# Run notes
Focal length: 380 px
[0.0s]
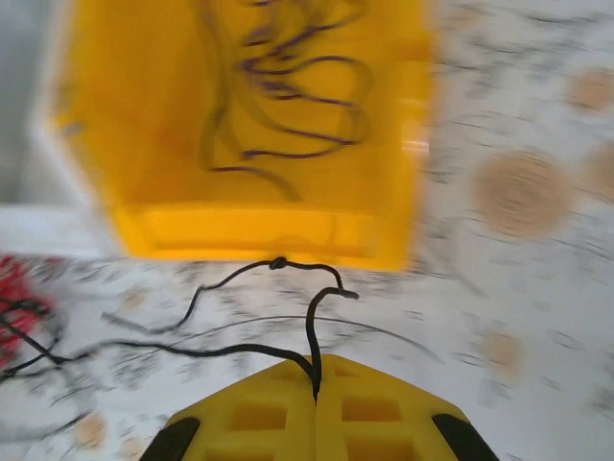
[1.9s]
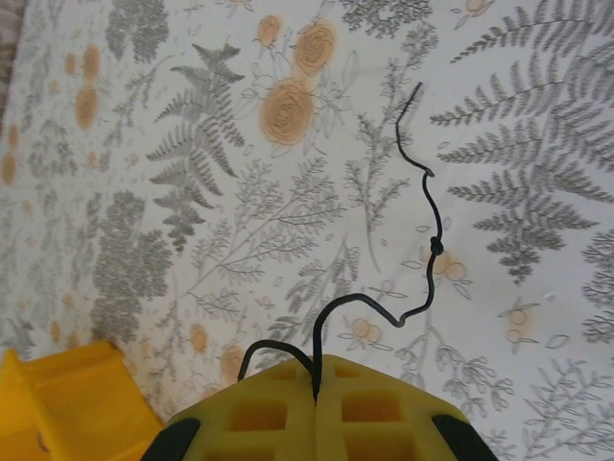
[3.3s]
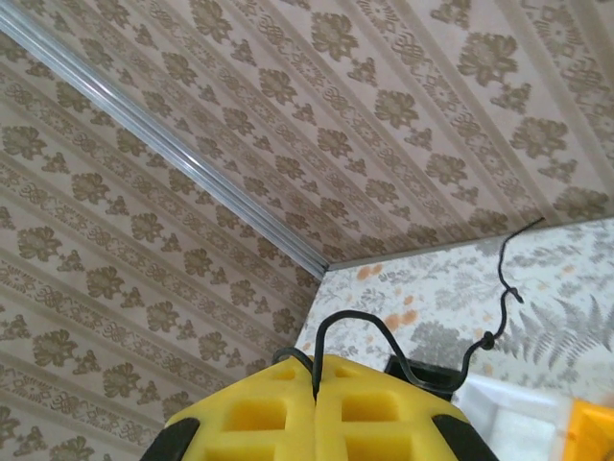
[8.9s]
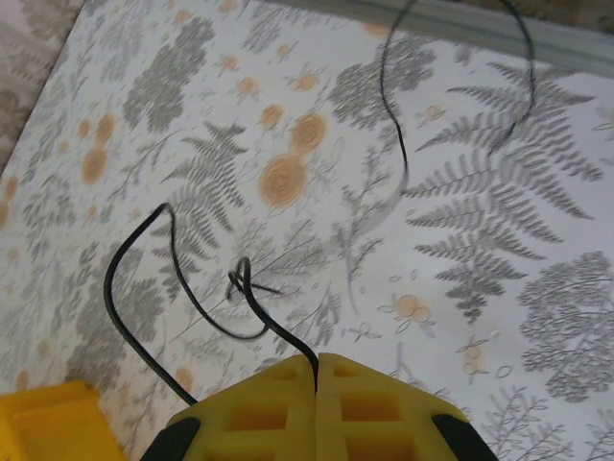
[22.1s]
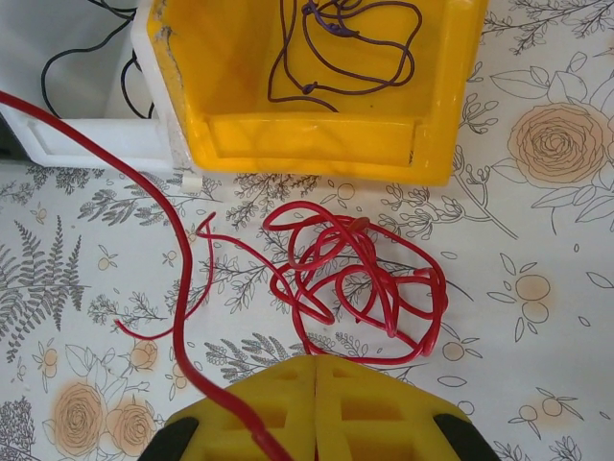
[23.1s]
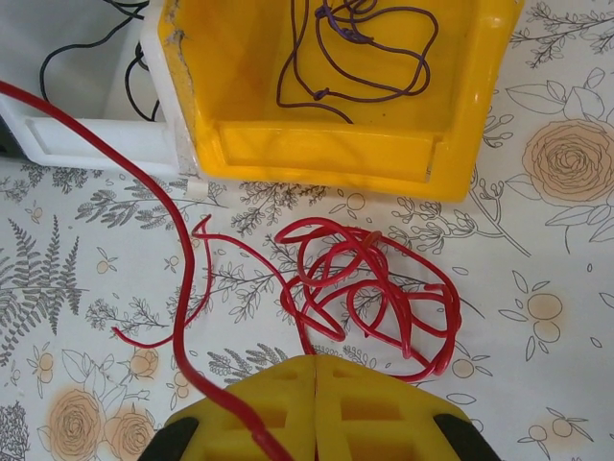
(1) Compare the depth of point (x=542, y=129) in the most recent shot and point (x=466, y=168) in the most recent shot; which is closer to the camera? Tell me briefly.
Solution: Pretty sure it's point (x=466, y=168) in the most recent shot.
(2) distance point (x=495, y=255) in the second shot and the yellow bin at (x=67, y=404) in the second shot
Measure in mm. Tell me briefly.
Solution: Around 302 mm, point to point.
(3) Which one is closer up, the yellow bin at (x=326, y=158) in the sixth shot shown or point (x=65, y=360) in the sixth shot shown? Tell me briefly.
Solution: Going with the yellow bin at (x=326, y=158) in the sixth shot shown.
